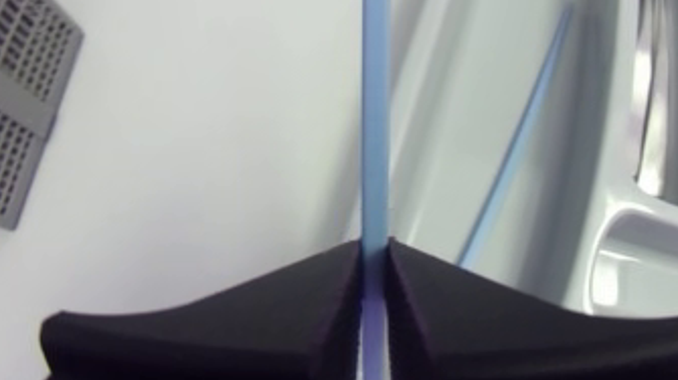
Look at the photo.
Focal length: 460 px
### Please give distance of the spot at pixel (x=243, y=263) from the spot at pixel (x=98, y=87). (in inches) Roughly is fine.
approximately 6 inches

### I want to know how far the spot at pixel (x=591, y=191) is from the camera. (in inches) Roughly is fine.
approximately 6 inches

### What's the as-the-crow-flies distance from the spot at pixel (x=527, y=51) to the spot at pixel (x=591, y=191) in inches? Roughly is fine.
approximately 4 inches

